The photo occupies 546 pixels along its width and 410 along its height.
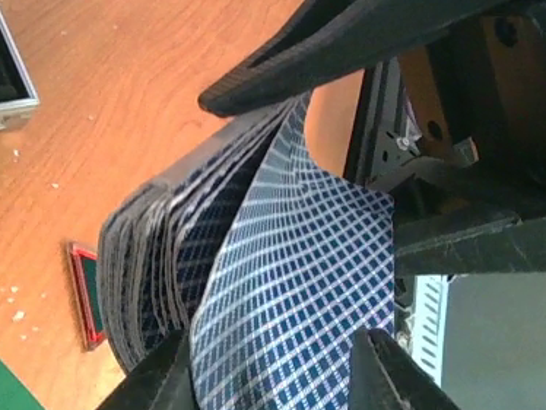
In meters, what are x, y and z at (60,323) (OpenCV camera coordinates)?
(-0.125, 0.069, 0.341)

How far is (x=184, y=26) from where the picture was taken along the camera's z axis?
51.1 centimetres

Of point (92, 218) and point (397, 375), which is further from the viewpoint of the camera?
point (92, 218)

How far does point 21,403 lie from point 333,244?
24.5 centimetres

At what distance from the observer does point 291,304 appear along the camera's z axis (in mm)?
119

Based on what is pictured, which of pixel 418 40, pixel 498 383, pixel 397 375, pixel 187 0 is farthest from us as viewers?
pixel 498 383

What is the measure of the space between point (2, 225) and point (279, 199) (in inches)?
10.64

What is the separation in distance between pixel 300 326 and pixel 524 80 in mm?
85

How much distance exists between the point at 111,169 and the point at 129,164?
0.051ft

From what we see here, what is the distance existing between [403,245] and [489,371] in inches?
18.73

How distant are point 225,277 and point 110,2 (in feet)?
1.402

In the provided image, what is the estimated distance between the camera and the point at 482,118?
17.6 centimetres

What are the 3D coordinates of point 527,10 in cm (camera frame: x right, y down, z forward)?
(6.0, -4.6, 13.1)

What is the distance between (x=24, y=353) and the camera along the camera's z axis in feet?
1.056

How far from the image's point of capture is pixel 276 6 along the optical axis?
616mm

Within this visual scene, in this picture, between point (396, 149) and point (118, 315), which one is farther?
point (396, 149)

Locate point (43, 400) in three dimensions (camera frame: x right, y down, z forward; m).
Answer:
(-0.126, 0.106, 0.318)

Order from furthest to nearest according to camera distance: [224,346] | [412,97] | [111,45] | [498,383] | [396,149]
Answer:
[396,149]
[498,383]
[111,45]
[412,97]
[224,346]

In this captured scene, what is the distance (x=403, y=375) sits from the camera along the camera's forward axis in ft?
0.254

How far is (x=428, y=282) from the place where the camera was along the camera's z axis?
56.7cm

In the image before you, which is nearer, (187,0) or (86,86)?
(86,86)

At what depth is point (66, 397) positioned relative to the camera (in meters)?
0.326

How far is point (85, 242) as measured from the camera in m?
0.370
